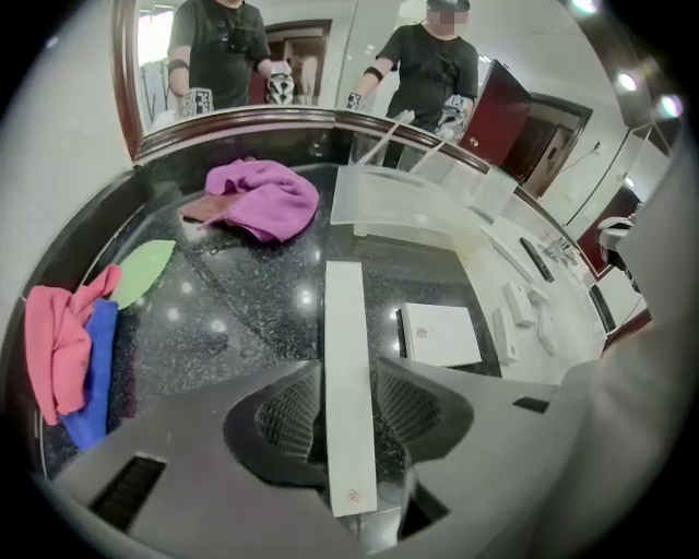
Looking at this photo, is the surface at (340,218) or the surface at (450,199) farther from where the picture was taken?
A. the surface at (450,199)
B. the surface at (340,218)
A. the surface at (450,199)
Looking at this photo, is the surface at (378,251) or the surface at (299,141) farther from where the picture was taken?
A. the surface at (299,141)
B. the surface at (378,251)
A. the surface at (299,141)
Looking at this photo, is the surface at (277,161) or the surface at (378,352) farther from where the picture was taken?
A. the surface at (378,352)
B. the surface at (277,161)
B. the surface at (277,161)
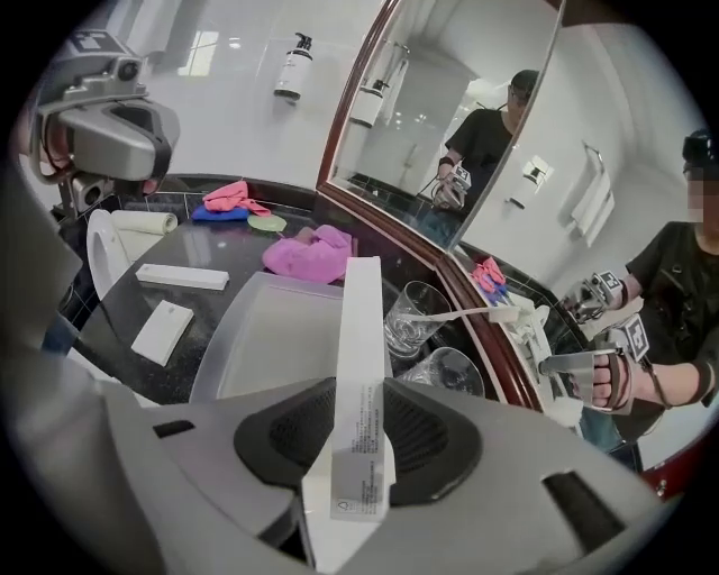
Looking at this photo, is the surface at (225,191) or the surface at (440,300) farther from where the picture was taken?
A. the surface at (225,191)
B. the surface at (440,300)
A. the surface at (225,191)
Looking at this photo, is the surface at (251,340) or the surface at (427,355) farther from where the picture was taken?
A. the surface at (427,355)
B. the surface at (251,340)
A. the surface at (427,355)
Looking at this photo, is the surface at (300,315) or the surface at (296,417) farther from where the picture was taken?
A. the surface at (296,417)
B. the surface at (300,315)
B. the surface at (300,315)
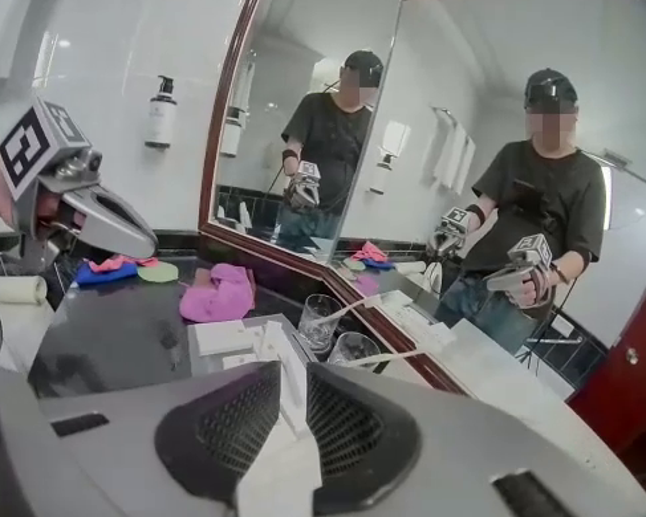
Looking at this photo, is the surface at (130,267) or the surface at (377,220) farther from where the picture was taken?
A. the surface at (377,220)
B. the surface at (130,267)
A. the surface at (377,220)
Looking at this photo, is the surface at (239,176) or the surface at (330,397) farther from where the picture was taken?
A. the surface at (239,176)
B. the surface at (330,397)
A. the surface at (239,176)
Looking at this photo, is the surface at (267,371) or the surface at (117,277) farther from where the picture was taken?
A. the surface at (117,277)
B. the surface at (267,371)
A. the surface at (117,277)
